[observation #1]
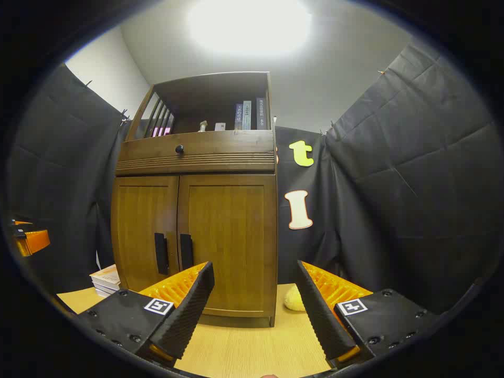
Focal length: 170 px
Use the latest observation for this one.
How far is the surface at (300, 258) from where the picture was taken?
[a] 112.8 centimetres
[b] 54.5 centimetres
a
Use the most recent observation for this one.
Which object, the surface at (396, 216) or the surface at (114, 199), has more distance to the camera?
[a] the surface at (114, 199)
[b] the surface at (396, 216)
b
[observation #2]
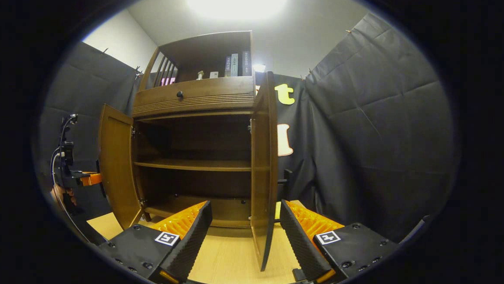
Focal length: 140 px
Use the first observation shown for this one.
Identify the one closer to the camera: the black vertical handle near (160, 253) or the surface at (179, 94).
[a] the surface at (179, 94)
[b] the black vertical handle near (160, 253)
b
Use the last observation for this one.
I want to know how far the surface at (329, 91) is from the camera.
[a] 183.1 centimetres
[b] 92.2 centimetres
b
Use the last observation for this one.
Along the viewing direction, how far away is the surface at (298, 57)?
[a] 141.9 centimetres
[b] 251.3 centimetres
a
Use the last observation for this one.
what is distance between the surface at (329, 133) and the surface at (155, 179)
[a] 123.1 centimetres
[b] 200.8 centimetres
a
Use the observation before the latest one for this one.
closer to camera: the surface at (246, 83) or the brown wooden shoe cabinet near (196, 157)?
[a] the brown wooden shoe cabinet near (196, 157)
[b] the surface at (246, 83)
a
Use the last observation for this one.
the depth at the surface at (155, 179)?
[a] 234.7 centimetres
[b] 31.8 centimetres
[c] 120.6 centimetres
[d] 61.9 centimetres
d
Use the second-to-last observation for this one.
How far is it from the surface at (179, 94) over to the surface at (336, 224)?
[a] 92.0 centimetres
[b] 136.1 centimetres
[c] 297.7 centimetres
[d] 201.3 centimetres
b
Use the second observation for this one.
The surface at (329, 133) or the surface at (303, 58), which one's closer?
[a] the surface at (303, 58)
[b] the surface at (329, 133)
b
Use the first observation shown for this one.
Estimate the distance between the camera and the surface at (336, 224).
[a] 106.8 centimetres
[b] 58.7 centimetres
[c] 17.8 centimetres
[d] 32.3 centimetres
a
